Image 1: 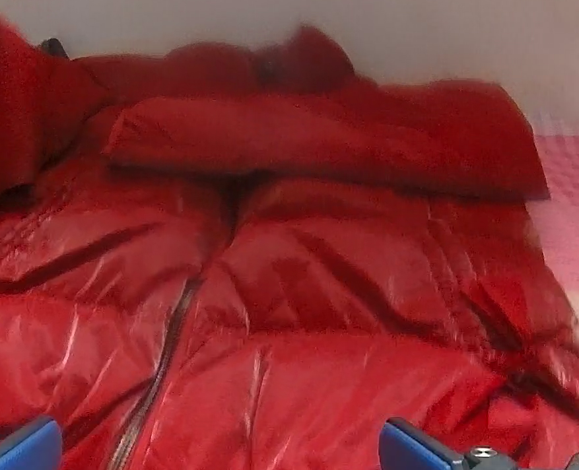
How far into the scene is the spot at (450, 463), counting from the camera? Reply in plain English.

In this image, the depth of the spot at (450, 463) is roughly 0.09 meters.

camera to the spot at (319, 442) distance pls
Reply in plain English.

The spot at (319, 442) has a depth from the camera of 0.15 meters.

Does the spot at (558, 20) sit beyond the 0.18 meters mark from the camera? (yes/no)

Yes.

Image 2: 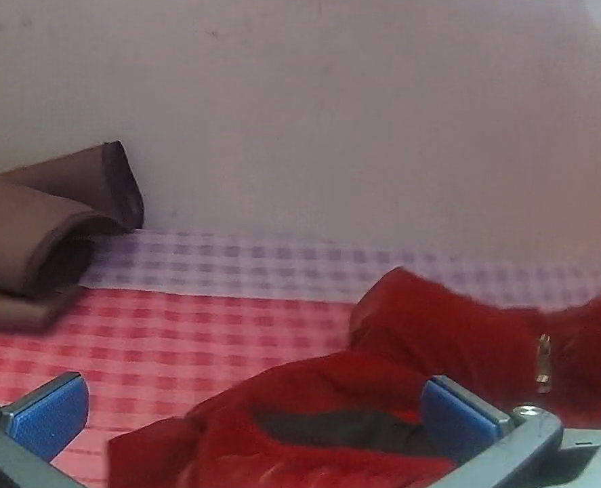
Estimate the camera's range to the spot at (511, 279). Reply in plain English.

Along the camera's viewing axis, the spot at (511, 279) is 0.49 meters out.

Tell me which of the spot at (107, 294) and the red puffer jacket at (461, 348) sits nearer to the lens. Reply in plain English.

Of the spot at (107, 294) and the red puffer jacket at (461, 348), the one in front from the camera's view is the red puffer jacket at (461, 348).

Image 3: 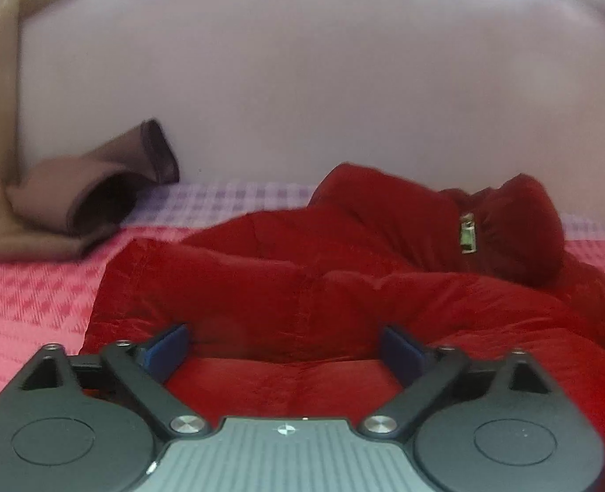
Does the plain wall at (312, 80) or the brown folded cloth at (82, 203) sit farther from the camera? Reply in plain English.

Between the plain wall at (312, 80) and the brown folded cloth at (82, 203), the one lying at greater depth is the plain wall.

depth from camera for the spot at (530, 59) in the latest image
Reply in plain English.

The depth at the spot at (530, 59) in the latest image is 0.28 meters.

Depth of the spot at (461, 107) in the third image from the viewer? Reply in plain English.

The spot at (461, 107) in the third image sits 0.33 meters from the camera.

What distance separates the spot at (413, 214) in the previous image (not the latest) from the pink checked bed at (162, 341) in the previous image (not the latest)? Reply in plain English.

The pink checked bed at (162, 341) in the previous image (not the latest) lies at a distance from the spot at (413, 214) in the previous image (not the latest) of about 0.27 meters.

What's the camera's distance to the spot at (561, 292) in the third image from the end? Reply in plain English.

The distance from the camera to the spot at (561, 292) in the third image from the end is 0.25 meters.

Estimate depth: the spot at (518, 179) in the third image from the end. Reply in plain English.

The picture puts the spot at (518, 179) in the third image from the end at a depth of 0.35 meters.

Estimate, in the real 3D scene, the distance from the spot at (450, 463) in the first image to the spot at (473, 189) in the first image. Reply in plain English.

Straight-line distance, the spot at (450, 463) in the first image to the spot at (473, 189) in the first image: 0.29 meters.

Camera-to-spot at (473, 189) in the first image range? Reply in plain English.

The spot at (473, 189) in the first image is at a depth of 0.34 meters.

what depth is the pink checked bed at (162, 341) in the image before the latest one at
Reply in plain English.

The distance from the camera to the pink checked bed at (162, 341) in the image before the latest one is 0.36 meters.

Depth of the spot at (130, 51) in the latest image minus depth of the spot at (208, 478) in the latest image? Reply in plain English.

How much farther the spot at (130, 51) in the latest image is than the spot at (208, 478) in the latest image from the camera: 0.32 meters.

